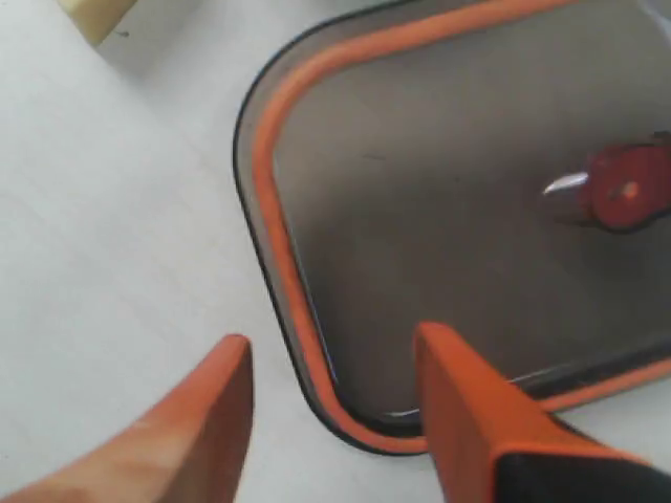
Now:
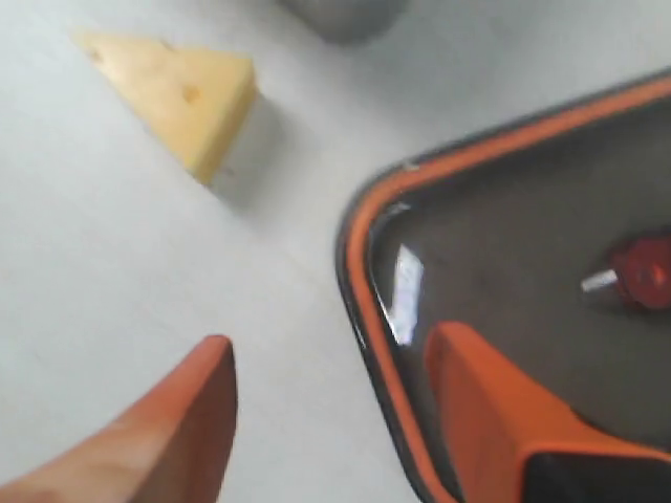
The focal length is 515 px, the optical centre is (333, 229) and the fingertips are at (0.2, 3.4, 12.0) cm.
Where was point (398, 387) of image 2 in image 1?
[303, 311]
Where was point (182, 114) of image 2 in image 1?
out of view
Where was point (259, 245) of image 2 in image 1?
[152, 123]
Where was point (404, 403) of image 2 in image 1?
[307, 326]
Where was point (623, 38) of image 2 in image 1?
out of view
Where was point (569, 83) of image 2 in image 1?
out of view
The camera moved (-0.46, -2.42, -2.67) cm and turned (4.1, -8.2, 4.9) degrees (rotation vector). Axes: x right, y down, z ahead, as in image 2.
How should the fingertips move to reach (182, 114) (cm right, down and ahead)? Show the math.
In image 1: out of view, so can't triangulate
Depth ≈ 19.4 cm
Right of the camera = (x − centre x) × depth ÷ focal length = (182 − 333) × 19.4 ÷ 515 = -5.7 cm
Down from the camera = (y − centre y) × depth ÷ focal length = (114 − 229) × 19.4 ÷ 515 = -4.3 cm
Offset = (right, down, depth) − fingertips = (-5.7, -4.3, 19.4) − (0.2, 3.4, 12.0) = (-5.9, -7.7, 7.4) cm
Is that point where the fingertips would close? no
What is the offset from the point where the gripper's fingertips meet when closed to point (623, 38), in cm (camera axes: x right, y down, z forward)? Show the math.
In image 1: out of view, so can't triangulate
Depth ≈ 24.3 cm
Right of the camera ≈ 13.5 cm
Down from the camera ≈ -8.9 cm
Offset = (right, down, depth) − fingertips = (13.5, -8.9, 24.3) − (0.2, 3.4, 12.0) = (13.3, -12.3, 12.3) cm
Is that point where the fingertips would close? no
